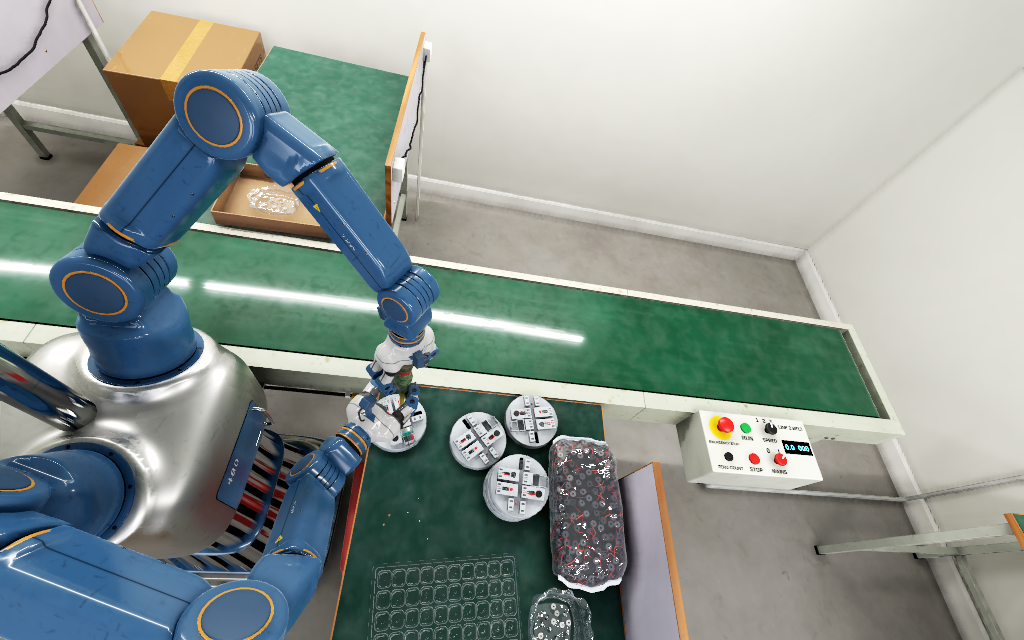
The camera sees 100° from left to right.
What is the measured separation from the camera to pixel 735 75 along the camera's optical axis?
6.174 ft

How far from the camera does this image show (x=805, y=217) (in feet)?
8.417

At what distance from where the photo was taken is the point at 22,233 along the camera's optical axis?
40.21 inches

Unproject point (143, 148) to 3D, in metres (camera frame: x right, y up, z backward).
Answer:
(-1.368, 0.637, -1.607)

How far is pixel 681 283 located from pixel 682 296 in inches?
3.81

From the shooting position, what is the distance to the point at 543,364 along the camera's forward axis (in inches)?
45.16

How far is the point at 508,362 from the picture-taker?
1.127 meters

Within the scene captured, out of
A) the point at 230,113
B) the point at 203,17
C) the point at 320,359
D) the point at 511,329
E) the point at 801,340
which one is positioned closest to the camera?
the point at 230,113

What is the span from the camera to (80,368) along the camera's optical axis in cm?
69.9

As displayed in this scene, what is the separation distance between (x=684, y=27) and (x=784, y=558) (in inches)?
86.47

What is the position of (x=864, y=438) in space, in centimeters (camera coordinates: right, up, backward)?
(107.8, -36.2, -132.3)

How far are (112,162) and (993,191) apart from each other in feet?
11.587

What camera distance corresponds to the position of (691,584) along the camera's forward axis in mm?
1651

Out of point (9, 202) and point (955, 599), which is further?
point (955, 599)

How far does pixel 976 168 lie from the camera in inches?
76.79

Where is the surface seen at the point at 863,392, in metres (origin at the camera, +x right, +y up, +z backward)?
(1.096, -0.226, -1.349)

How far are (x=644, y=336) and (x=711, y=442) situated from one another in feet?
1.103

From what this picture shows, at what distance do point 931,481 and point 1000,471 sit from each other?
0.264 metres

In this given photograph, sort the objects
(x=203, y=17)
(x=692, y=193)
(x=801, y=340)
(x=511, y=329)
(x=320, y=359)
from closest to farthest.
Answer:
(x=320, y=359) < (x=511, y=329) < (x=801, y=340) < (x=203, y=17) < (x=692, y=193)

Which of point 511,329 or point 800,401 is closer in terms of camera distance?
point 511,329

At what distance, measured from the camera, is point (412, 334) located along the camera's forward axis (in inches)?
26.41

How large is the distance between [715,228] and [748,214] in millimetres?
189

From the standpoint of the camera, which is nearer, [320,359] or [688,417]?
[320,359]
